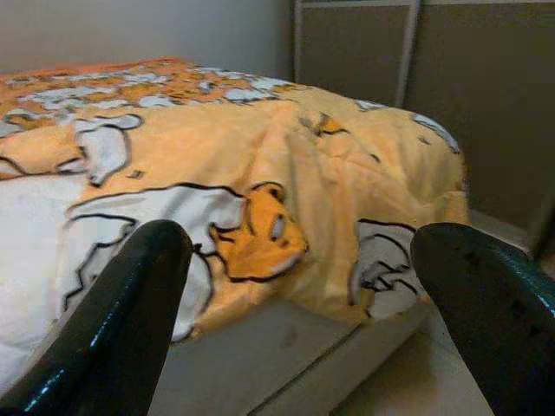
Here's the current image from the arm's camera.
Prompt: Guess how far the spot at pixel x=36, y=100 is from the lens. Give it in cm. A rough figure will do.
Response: 90 cm

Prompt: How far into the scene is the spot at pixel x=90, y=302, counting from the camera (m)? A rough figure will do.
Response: 0.06 m

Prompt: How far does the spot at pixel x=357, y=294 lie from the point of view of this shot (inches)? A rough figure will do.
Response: 21 in

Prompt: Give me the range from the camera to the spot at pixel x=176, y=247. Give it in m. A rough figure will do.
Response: 0.09 m

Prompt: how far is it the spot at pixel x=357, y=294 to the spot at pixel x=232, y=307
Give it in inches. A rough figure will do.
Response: 9 in

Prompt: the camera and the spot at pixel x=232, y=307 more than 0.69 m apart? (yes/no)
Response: no

